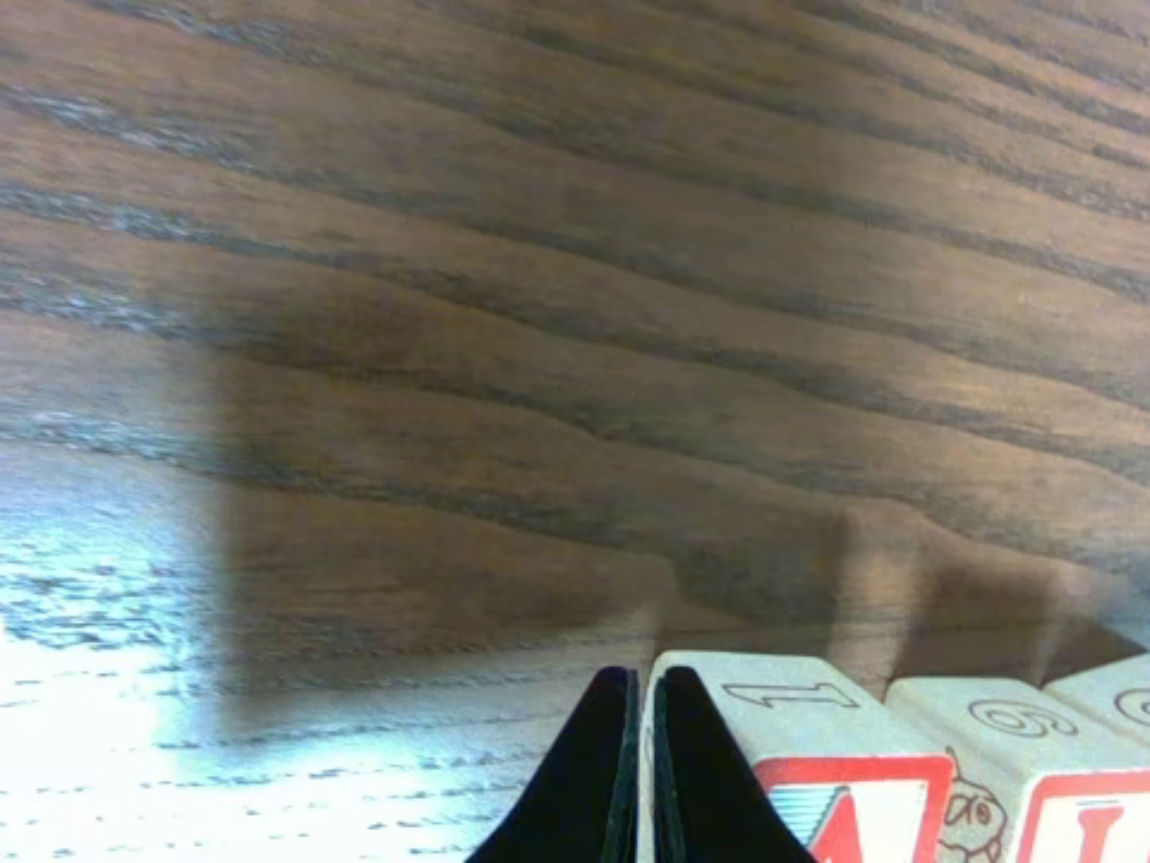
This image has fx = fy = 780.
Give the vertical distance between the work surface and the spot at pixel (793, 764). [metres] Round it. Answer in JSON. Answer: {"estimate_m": 0.03}
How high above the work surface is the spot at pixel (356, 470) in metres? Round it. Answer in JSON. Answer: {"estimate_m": 0.00}
